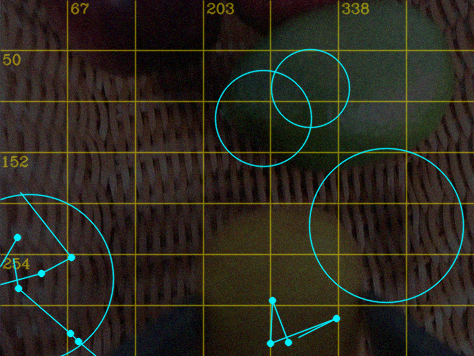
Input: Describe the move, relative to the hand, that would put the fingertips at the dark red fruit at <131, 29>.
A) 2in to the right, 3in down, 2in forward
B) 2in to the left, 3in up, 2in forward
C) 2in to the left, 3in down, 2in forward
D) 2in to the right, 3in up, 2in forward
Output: B) 2in to the left, 3in up, 2in forward
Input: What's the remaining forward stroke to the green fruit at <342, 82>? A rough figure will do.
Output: 1in
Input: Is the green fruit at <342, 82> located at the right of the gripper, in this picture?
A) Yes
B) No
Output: A) Yes
